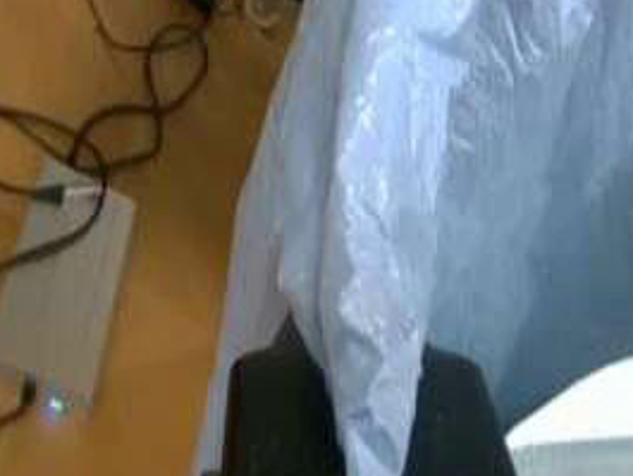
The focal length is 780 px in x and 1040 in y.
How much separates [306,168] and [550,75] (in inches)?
2.69

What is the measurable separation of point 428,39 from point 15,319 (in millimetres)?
893

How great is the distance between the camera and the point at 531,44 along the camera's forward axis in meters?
0.156

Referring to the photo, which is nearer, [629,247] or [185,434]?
[629,247]

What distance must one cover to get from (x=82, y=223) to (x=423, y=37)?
3.165 ft

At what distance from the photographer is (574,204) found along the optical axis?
0.188 meters

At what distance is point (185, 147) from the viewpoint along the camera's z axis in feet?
4.013

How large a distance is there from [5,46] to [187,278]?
37.4 cm

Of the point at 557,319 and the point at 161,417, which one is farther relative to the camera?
the point at 161,417

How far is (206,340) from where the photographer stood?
3.524 feet

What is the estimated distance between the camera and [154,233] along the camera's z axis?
112.0 cm

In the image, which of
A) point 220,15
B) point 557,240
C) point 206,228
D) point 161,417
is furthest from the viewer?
point 220,15

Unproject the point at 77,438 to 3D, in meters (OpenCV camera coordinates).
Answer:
(-0.294, 0.186, 0.927)

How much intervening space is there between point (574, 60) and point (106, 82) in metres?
1.118

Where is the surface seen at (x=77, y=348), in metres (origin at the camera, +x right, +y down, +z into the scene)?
(-0.295, 0.103, 0.938)

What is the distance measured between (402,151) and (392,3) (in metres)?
0.017

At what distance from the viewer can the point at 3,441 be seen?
0.884m

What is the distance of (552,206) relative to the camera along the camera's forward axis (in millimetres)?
186

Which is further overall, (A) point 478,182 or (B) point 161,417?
(B) point 161,417

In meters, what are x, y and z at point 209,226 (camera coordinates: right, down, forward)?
(-0.163, -0.011, 1.175)

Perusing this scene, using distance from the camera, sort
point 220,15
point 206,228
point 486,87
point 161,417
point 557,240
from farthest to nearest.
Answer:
point 220,15 → point 206,228 → point 161,417 → point 557,240 → point 486,87

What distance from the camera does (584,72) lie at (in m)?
0.168

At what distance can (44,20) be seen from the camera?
1.200 metres
